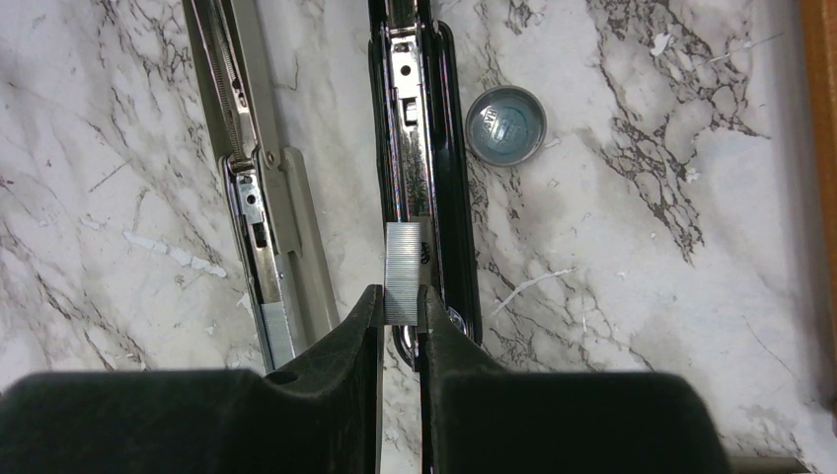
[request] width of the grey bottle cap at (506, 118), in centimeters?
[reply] 3.2 cm
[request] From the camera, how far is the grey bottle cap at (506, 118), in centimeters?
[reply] 17.3 cm
